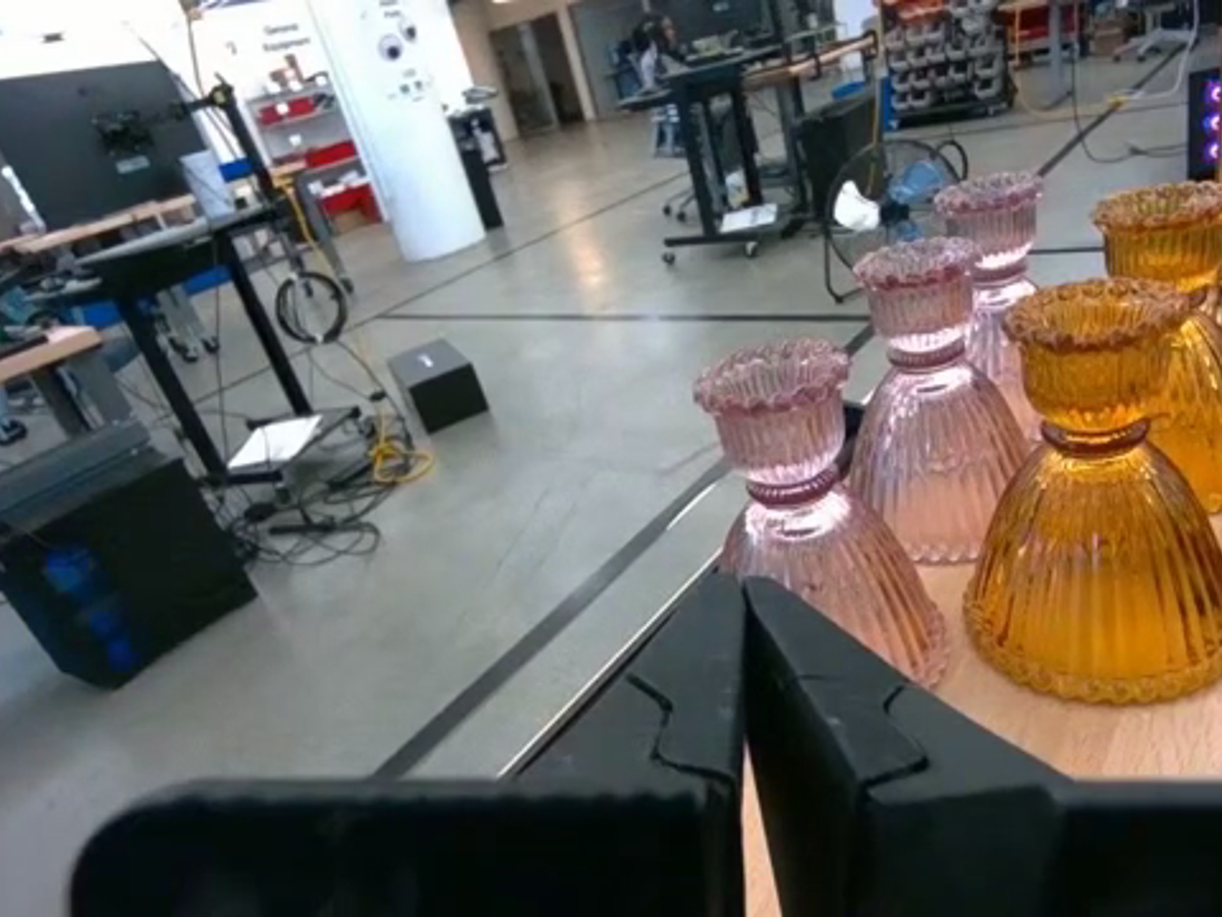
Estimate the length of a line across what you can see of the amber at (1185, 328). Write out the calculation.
Actual size: about 10.4 cm
Edges: (1164, 188), (1214, 510)
Size in pixels = sqrt((1214 - 1164)^2 + (510 - 188)^2) = 326 px
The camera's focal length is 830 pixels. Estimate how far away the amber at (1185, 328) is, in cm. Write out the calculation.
Distance from the camera = focal length * actual size / size in pixels = 830 * 10.4 / 326 = 26.5 cm
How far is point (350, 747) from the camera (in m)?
1.725
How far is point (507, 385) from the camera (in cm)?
334.3
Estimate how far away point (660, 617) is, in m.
1.813
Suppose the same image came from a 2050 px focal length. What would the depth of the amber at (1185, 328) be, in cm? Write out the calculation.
Distance from the camera = focal length * actual size / size in pixels = 2050 * 10.4 / 326 = 65.4 cm
